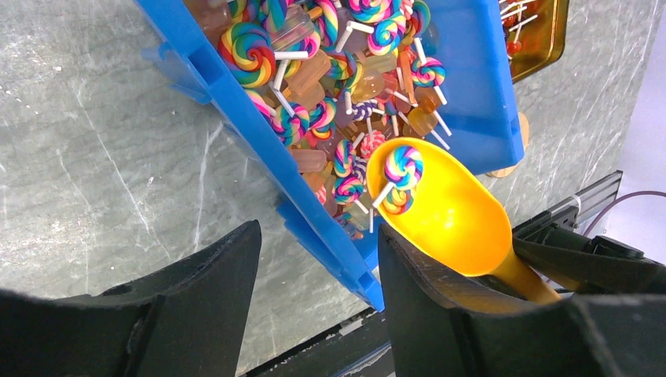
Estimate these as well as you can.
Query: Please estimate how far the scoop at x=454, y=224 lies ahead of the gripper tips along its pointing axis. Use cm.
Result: 5.2 centimetres forward.
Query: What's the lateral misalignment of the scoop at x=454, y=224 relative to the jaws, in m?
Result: Roughly 0.091 metres to the right for the scoop at x=454, y=224.
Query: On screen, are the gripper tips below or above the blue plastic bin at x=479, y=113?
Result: The gripper tips appear below the blue plastic bin at x=479, y=113 in the picture.
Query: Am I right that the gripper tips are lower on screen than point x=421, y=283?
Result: No.
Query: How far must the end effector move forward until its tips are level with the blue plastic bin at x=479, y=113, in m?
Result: About 0.106 metres.
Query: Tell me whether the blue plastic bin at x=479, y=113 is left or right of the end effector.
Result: Confirmed: right.
